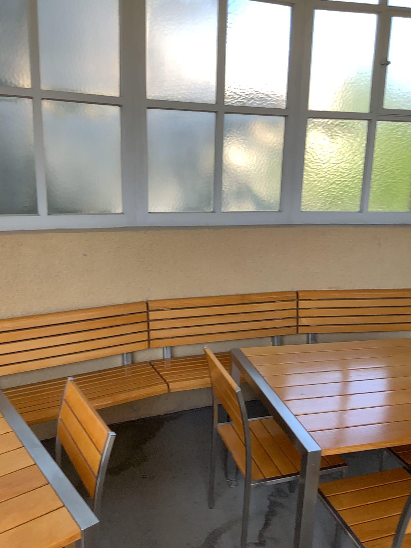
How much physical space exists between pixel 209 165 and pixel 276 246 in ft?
2.36

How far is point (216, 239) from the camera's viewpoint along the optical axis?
3029 millimetres

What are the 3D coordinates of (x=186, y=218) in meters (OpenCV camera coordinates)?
(-0.12, -0.33, 2.99)

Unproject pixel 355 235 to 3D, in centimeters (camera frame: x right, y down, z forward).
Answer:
(108, -23, 326)

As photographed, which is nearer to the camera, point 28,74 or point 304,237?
point 28,74

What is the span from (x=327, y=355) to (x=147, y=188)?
4.99 feet

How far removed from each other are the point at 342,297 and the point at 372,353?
3.16 ft

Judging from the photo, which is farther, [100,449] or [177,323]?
[177,323]

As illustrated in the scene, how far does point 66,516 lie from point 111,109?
228 cm

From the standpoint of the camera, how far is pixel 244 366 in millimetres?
2172

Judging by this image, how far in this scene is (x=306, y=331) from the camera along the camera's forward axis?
325 centimetres

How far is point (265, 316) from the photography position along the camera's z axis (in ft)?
10.4

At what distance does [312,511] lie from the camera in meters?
1.90

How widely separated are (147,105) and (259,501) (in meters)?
2.35

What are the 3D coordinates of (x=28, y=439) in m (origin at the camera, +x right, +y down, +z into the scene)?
(-0.47, 0.46, 1.22)

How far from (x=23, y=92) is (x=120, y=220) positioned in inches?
34.9

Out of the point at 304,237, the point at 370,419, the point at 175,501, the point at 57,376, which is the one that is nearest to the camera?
the point at 370,419

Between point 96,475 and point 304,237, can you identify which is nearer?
point 96,475

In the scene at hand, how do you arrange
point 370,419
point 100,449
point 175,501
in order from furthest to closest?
point 175,501, point 370,419, point 100,449

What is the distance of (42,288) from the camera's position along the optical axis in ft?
8.68

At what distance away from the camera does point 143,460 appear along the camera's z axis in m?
2.60

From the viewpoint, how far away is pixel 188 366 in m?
2.88

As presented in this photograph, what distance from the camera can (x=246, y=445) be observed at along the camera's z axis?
6.44 feet
